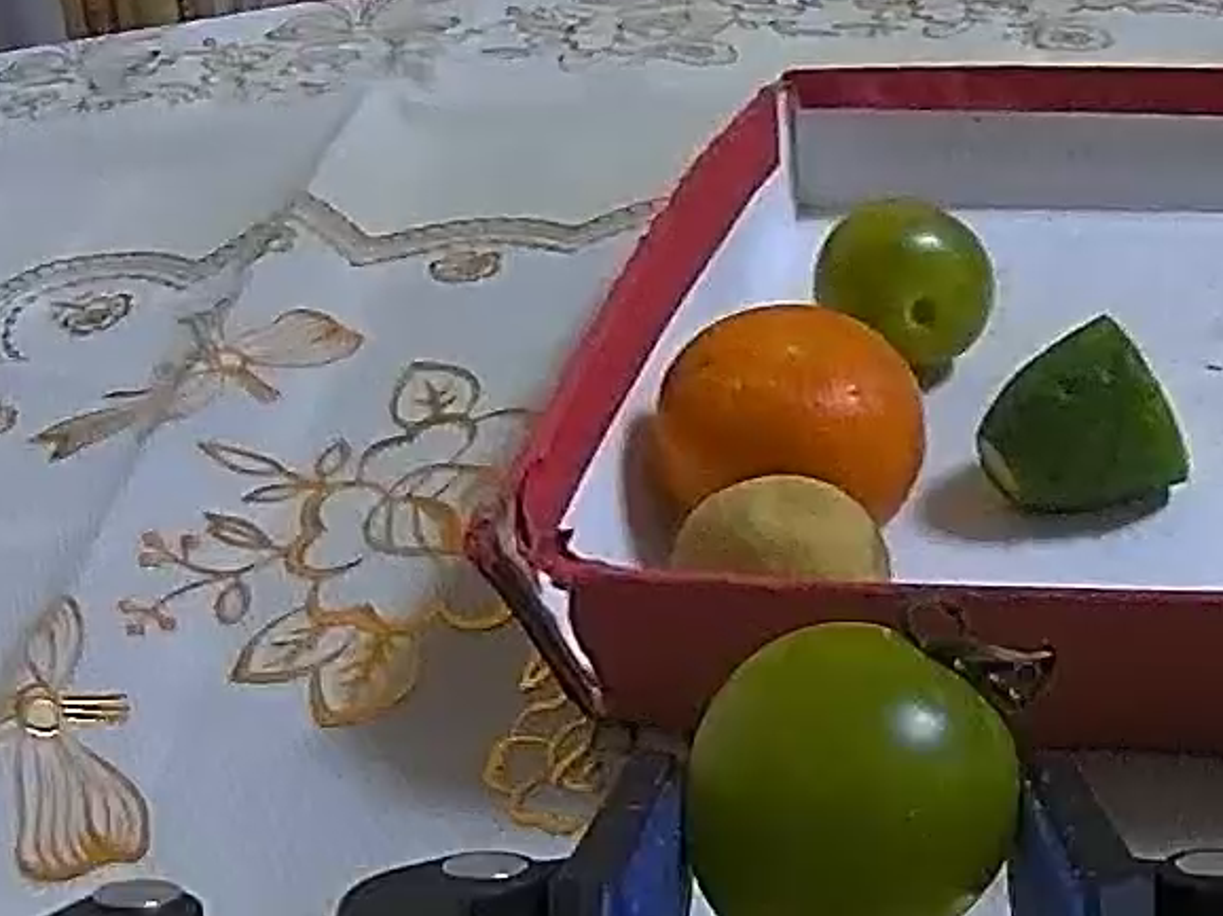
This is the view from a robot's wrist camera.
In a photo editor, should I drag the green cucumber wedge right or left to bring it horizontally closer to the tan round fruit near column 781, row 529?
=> left
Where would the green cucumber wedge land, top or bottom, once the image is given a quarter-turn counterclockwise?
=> top
